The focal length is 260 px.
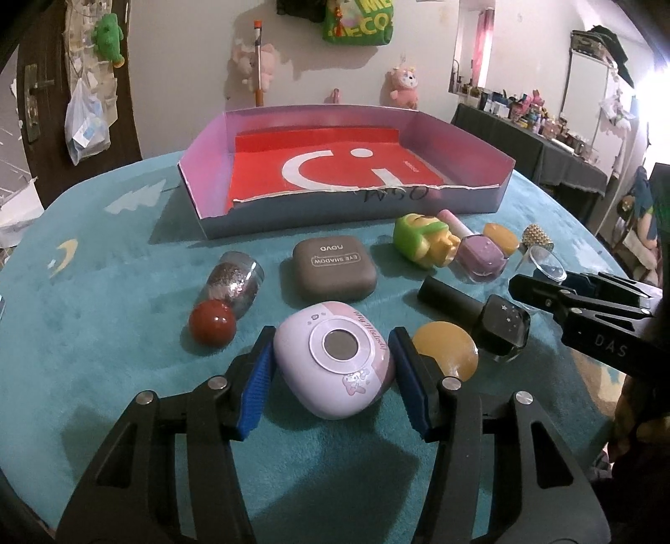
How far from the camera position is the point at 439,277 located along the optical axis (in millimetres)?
176

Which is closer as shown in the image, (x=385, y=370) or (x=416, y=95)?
(x=385, y=370)

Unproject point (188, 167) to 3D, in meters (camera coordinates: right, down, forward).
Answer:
(-0.107, -0.074, 0.160)

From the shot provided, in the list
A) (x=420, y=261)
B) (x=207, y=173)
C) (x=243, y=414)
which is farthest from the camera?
(x=207, y=173)

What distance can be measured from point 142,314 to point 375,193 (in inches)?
7.44

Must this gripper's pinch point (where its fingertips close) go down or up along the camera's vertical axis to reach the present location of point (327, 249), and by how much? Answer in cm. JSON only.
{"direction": "up", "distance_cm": 4.6}

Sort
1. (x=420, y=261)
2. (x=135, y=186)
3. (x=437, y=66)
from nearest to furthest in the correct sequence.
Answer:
(x=420, y=261)
(x=135, y=186)
(x=437, y=66)

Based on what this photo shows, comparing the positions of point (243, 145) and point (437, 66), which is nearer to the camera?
point (243, 145)

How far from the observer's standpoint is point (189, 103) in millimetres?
945

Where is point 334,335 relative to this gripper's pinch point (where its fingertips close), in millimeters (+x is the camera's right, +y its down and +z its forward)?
(1, -7, -28)

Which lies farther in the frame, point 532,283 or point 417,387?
point 532,283

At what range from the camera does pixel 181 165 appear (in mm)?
147

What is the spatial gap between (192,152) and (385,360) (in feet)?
0.659

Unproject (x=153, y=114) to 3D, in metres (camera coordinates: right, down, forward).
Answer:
(-0.916, -0.784, 0.908)

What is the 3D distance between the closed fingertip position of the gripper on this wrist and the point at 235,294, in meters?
0.057

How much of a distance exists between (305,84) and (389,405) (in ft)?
4.421

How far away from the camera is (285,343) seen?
0.327ft

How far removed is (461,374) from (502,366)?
0.045 metres

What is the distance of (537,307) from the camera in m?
0.130

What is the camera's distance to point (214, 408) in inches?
2.41

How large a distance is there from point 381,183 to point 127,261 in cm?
27.2

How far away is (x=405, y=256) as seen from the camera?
17.8 centimetres

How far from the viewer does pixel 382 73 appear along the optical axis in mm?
1060

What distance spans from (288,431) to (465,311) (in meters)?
0.116

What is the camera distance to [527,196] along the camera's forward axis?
0.315 m

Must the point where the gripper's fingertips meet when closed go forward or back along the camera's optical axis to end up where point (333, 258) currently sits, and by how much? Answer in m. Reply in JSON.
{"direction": "forward", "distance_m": 0.027}

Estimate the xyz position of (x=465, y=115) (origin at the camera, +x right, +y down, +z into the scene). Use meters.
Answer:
(0.785, -0.900, 1.190)
